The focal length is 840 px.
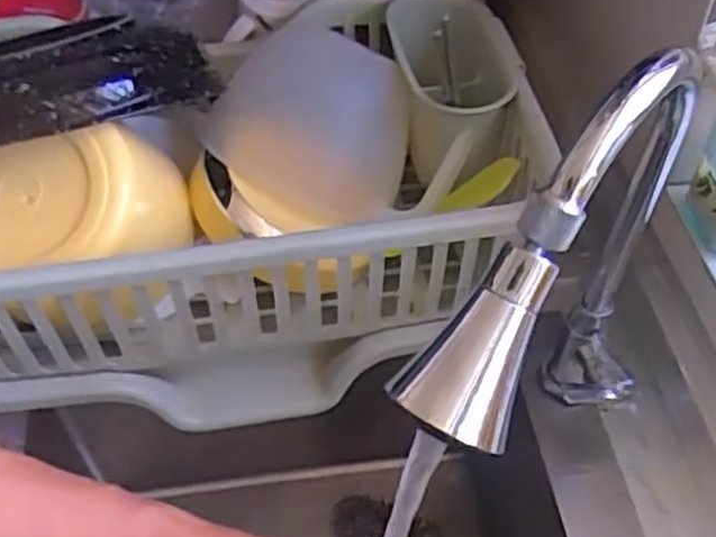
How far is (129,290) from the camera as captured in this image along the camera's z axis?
481mm

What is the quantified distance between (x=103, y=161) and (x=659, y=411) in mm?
432

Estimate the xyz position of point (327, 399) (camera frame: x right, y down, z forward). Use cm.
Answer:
(-2.2, 9.4, 60.4)

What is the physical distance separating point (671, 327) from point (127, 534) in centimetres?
41.1

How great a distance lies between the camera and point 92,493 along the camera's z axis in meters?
0.39

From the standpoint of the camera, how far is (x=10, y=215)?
0.51m

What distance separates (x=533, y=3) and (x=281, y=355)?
0.47 m

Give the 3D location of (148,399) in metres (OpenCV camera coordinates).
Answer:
(-0.141, 0.088, 0.576)

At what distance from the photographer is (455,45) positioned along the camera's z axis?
63.0 cm

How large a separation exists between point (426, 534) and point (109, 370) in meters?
0.31

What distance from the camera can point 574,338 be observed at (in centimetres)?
57.5

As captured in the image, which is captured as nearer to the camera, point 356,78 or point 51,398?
point 51,398

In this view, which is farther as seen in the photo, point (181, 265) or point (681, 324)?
point (681, 324)

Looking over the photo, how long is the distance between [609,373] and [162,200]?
12.66 inches

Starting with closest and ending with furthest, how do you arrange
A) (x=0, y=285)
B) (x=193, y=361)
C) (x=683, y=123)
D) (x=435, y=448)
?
1. (x=435, y=448)
2. (x=683, y=123)
3. (x=0, y=285)
4. (x=193, y=361)

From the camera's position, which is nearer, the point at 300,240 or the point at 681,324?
the point at 300,240

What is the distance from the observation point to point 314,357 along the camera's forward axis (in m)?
0.60

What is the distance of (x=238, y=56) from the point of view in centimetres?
64.9

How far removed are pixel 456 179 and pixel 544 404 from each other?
0.18m

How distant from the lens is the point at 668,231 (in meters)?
0.61

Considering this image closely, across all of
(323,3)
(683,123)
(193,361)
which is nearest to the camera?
(683,123)

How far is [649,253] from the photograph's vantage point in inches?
24.07

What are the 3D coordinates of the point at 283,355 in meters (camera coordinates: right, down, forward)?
(-0.052, 0.062, 0.598)
